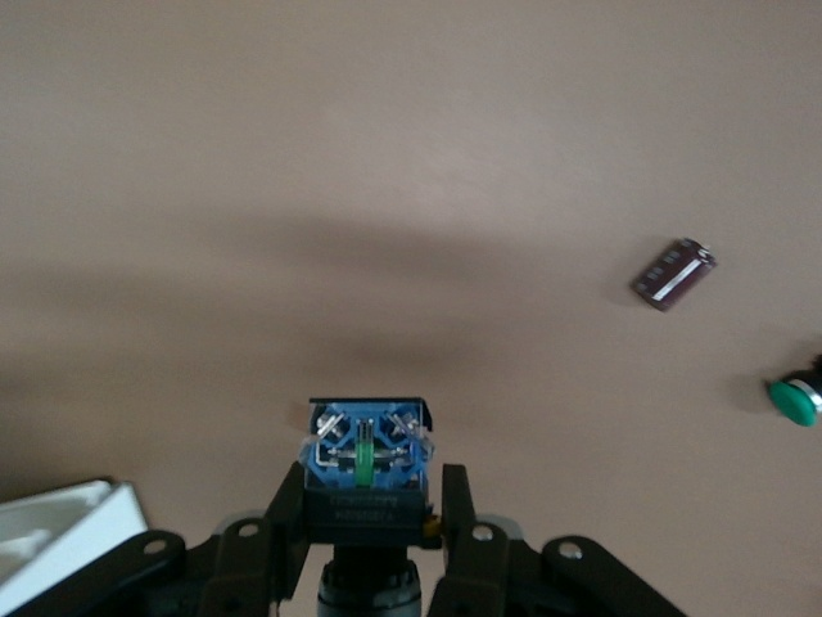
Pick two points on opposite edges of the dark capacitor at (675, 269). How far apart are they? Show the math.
Real span ~ 5.5 cm
Endpoints: (645, 299), (702, 245)
Apparent span = sqrt((702 - 645)**2 + (299 - 245)**2) = 79 px
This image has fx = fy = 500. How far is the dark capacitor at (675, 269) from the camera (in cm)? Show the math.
Distance = focal length * real span / apparent span = 500 * 5.5 / 79 = 34.8 cm
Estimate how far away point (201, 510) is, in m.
0.460
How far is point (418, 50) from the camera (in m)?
0.363
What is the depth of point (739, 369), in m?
0.399
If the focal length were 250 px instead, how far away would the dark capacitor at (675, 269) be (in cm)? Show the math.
Distance = focal length * real span / apparent span = 250 * 5.5 / 79 = 17.4 cm
